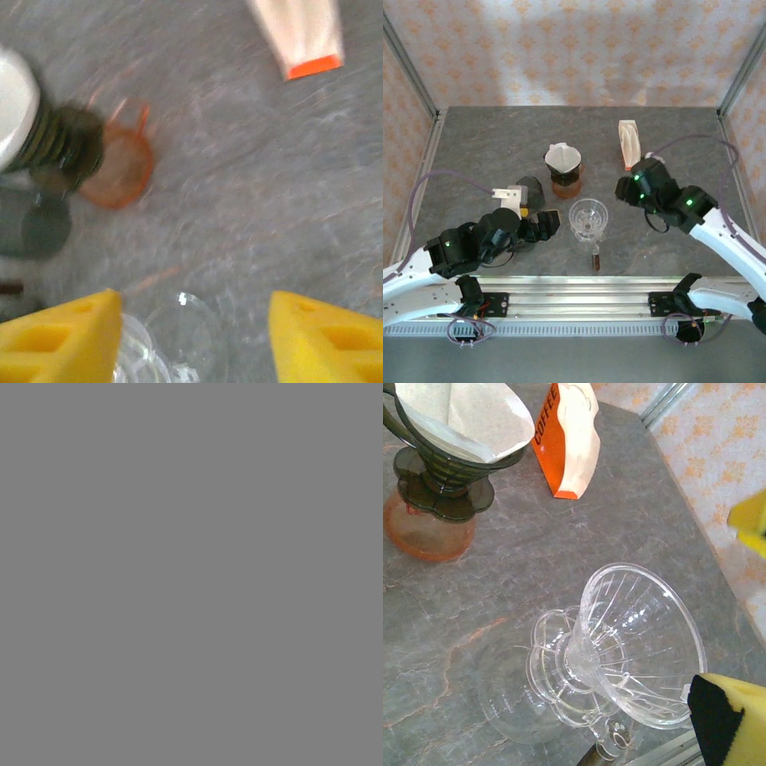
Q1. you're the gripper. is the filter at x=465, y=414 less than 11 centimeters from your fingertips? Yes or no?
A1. No.

